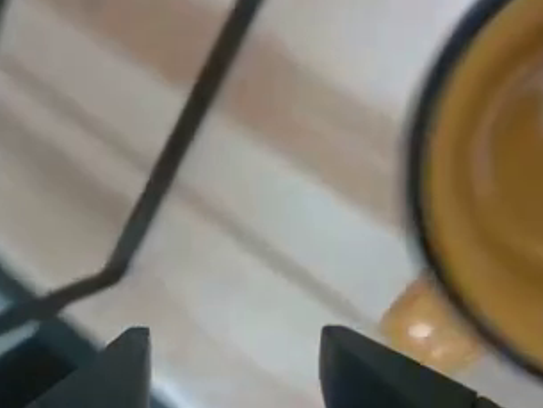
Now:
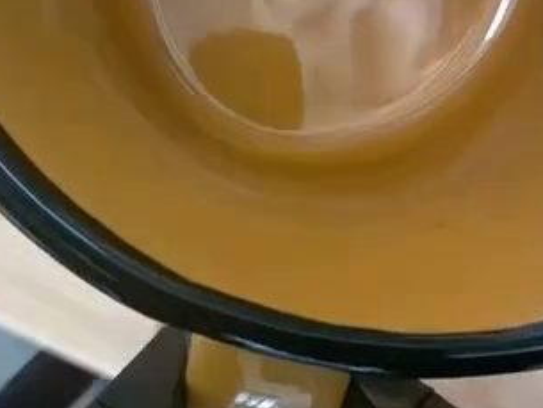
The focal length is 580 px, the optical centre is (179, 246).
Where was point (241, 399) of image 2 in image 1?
moved
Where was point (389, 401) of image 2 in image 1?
on the gripper
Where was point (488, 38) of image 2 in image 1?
out of view
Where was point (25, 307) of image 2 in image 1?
out of view
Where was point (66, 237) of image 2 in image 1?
moved
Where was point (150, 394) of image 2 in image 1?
on the gripper
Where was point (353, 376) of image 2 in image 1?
on the gripper
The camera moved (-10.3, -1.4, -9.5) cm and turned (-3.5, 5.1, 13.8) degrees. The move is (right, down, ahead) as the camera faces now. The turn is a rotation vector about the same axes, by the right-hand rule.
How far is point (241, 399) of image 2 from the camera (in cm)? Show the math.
In image 1: it moved, so can't triangulate
Depth by eye ≈ 8.7 cm
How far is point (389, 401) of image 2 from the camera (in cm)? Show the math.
In image 1: it moves with the camera, so can't triangulate
Depth by eye ≈ 7.3 cm
